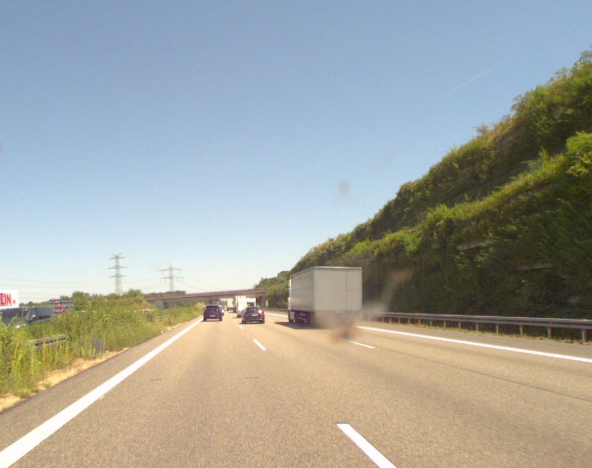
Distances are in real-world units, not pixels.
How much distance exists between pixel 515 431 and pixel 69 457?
5015mm

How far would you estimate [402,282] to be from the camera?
49.2 meters

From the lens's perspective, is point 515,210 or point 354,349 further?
point 515,210

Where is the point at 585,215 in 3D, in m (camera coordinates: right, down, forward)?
(12.26, -0.58, 26.33)

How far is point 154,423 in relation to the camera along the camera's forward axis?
263 inches

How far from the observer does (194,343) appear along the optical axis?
876 inches

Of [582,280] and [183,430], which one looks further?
[582,280]

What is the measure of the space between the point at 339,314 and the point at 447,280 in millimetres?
10536

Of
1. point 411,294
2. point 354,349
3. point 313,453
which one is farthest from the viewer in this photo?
point 411,294

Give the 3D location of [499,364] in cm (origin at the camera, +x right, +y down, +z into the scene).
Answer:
(471, 313, 1360)

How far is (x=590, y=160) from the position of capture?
2618 cm

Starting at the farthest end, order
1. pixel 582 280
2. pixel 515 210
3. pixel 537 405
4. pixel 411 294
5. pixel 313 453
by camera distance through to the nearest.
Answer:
pixel 411 294 > pixel 515 210 > pixel 582 280 > pixel 537 405 > pixel 313 453

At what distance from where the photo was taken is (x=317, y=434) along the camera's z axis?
6334 mm

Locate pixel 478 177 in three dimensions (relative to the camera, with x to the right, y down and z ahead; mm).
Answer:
(15018, -4452, 50689)

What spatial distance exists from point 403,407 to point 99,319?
15.6 metres

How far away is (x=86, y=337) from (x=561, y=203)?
75.1 feet

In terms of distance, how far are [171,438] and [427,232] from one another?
42250 mm

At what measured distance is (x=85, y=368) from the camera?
13.1m

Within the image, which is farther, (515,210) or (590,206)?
(515,210)

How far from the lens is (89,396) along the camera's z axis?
28.8 feet

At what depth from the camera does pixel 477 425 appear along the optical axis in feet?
22.9

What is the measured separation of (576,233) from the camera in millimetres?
26270

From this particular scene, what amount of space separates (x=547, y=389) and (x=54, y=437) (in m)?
8.12
